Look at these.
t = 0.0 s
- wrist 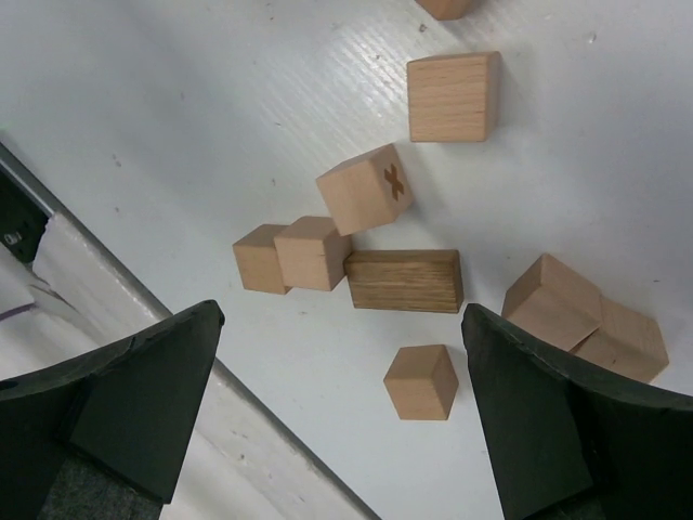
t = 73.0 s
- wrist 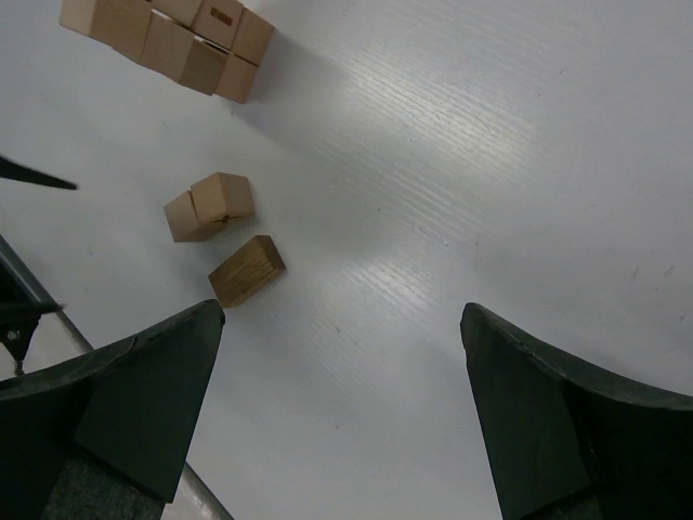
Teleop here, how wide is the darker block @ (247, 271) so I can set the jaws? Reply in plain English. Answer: The darker block @ (247, 271): about 34 millimetres.
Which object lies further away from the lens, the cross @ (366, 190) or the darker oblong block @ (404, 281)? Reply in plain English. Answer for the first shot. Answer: The darker oblong block is further.
